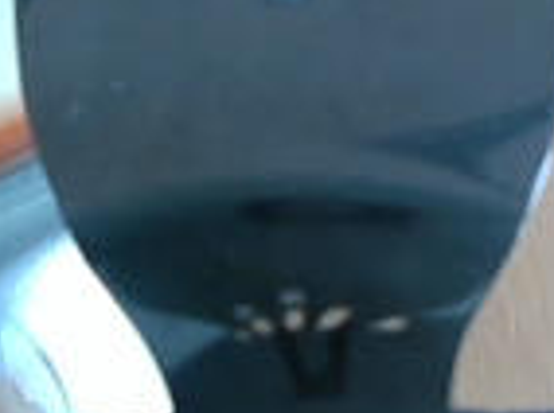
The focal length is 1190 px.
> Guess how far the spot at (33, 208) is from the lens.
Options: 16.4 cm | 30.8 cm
30.8 cm
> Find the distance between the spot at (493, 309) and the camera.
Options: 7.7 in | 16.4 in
16.4 in
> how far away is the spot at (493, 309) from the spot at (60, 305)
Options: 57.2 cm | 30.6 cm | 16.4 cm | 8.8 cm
16.4 cm
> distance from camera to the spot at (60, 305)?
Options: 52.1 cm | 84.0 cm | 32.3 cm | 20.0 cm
32.3 cm
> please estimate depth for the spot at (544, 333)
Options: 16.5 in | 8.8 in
16.5 in
